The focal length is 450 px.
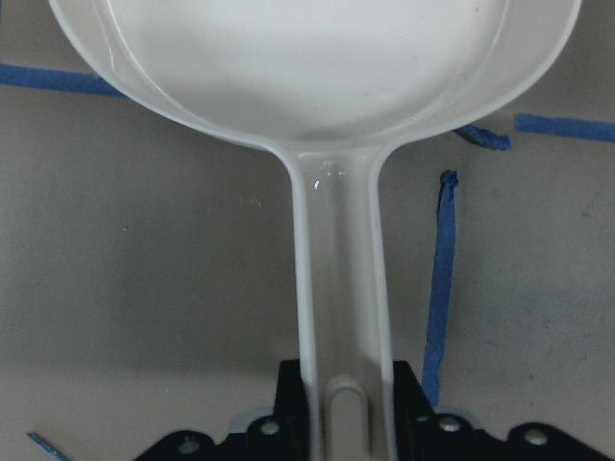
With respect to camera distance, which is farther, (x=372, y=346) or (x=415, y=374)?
(x=415, y=374)

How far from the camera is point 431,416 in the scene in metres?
0.118

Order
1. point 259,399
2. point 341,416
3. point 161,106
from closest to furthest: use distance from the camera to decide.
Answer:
1. point 341,416
2. point 161,106
3. point 259,399

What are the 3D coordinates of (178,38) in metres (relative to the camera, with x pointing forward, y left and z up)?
(0.203, 0.060, 0.088)

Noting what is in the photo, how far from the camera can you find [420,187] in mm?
228

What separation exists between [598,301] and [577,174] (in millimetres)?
67

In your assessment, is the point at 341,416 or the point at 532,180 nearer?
the point at 341,416

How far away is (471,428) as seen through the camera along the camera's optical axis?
4.38 inches

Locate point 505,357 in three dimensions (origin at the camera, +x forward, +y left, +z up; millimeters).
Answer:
(232, -102, -65)

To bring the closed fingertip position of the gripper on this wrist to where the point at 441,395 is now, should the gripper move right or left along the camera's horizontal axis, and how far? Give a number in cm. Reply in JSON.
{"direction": "right", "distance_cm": 5.6}

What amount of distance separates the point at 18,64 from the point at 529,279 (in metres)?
0.279

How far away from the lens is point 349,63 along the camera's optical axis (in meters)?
0.213

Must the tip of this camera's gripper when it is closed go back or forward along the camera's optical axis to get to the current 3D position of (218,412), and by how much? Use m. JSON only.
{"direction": "forward", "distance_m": 0.066}

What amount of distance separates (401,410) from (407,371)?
1.9 centimetres

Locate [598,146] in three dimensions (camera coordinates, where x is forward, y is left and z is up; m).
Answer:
(0.231, -0.150, 0.045)

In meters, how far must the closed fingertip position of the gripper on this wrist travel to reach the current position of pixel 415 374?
0.083

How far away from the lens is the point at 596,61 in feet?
0.753

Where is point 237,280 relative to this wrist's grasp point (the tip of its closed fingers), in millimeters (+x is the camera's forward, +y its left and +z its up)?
(65, 49, 33)

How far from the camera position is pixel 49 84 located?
219mm

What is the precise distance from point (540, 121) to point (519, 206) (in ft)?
0.149

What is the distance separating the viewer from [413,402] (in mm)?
128

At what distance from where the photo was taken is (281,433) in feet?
0.365

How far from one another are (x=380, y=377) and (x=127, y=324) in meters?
0.141

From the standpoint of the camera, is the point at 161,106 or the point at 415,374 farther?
the point at 415,374

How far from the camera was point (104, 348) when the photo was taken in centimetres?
22.4

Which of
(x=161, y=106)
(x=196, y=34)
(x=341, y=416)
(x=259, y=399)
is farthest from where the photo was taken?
(x=259, y=399)

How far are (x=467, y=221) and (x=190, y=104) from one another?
147 mm
